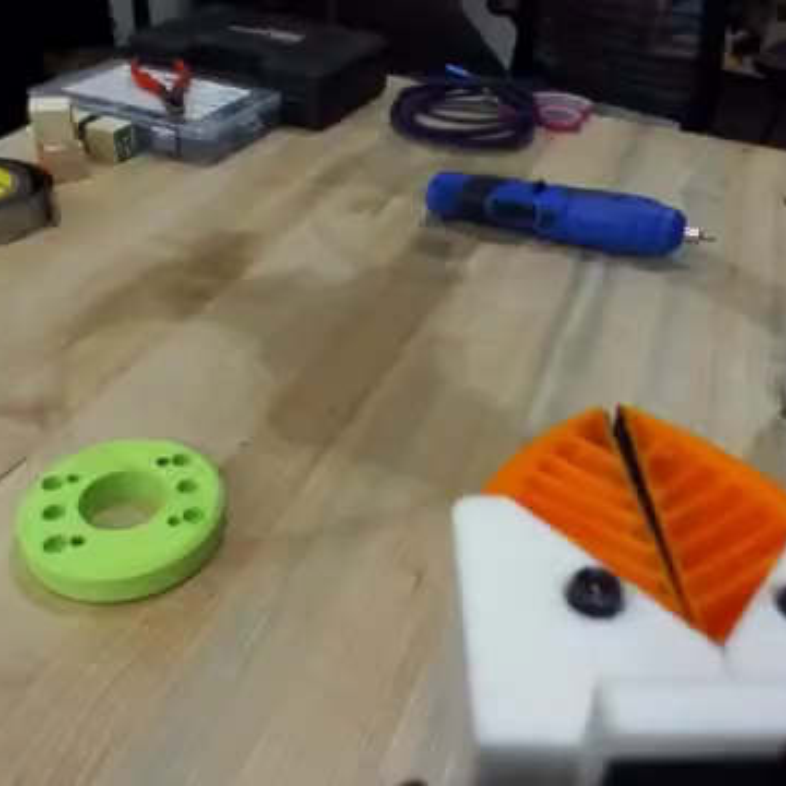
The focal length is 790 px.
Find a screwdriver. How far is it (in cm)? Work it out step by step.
Location: (614, 221)
Edges: (425, 197), (707, 234)
Size in pixels = sqrt((707 - 425)**2 + (234 - 197)**2) = 284 px
Actual size ~ 23.5 cm
Distance from the camera = focal length * actual size / size in pixels = 790 * 23.5 / 284 = 65.4 cm
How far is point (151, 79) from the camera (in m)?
0.74
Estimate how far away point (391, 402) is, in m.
0.46
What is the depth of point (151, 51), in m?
0.81
